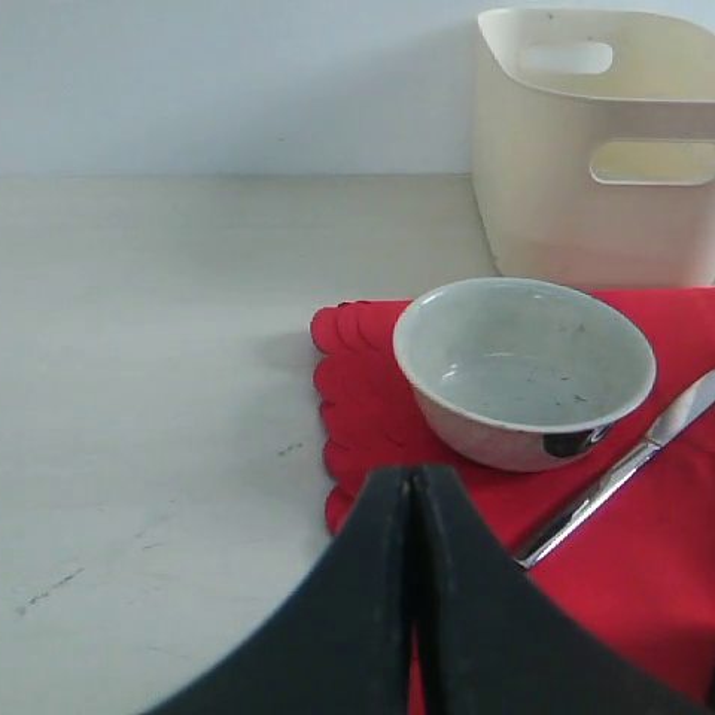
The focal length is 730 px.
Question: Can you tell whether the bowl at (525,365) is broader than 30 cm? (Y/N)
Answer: N

